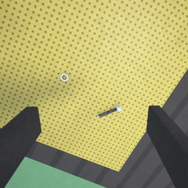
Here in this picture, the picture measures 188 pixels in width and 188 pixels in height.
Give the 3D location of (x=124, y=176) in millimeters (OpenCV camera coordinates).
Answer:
(70, 189, 347)

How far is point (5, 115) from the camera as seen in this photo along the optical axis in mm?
300

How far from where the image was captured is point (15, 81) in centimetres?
28.1

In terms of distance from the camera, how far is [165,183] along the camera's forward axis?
13.98 inches

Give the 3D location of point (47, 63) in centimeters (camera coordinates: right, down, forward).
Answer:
(-7.7, -5.0, 27.2)

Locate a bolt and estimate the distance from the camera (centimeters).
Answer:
(111, 111), 28.9 centimeters

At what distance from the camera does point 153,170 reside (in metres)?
0.343

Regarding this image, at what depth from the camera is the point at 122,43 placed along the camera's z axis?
0.860ft

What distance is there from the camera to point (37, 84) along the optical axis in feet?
0.927

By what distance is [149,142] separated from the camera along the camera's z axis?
0.321 metres

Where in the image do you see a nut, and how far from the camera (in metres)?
[62, 78], 0.274 metres

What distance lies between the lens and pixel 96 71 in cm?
27.6
